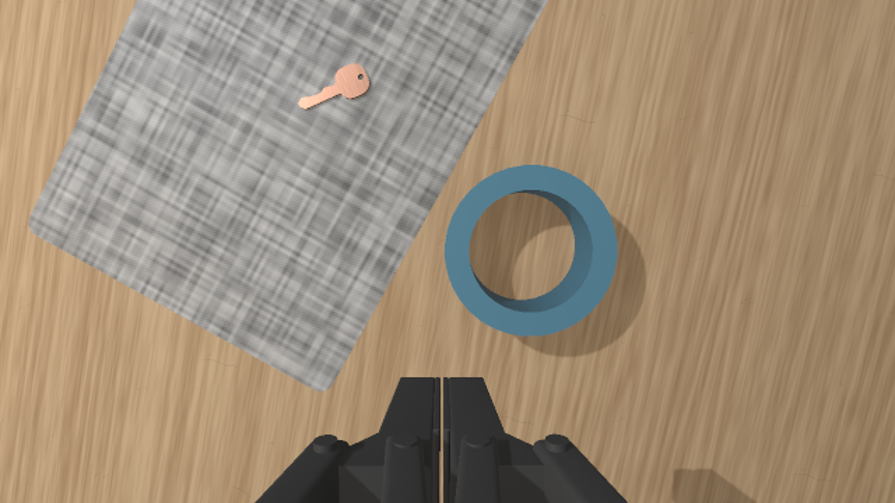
[request] Still short of the key after the jaws advance 60 centimetres straight ahead?
[reply] no
[request] can u tell if the key is left or right of gripper
Tell me briefly.
[reply] Pretty sure it's left.
[request] left/right + up/down from the gripper axis to the point at [571, 266]
Answer in a sentence.
[reply] 9.1 centimetres to the right and 1.2 centimetres up should do it.
[request] Where is the roll of tape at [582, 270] left-right relative to the gripper fingers, and how far? Tell me briefly.
[reply] About 9.1 centimetres to the right, I think.
[request] Looking at the wrist camera feed, what's the up/down separation between the roll of tape and the gripper's pointing line? Tell me briefly.
[reply] Looks like 1.3 centimetres up.
[request] am i left of the point at [616, 87]
[reply] yes
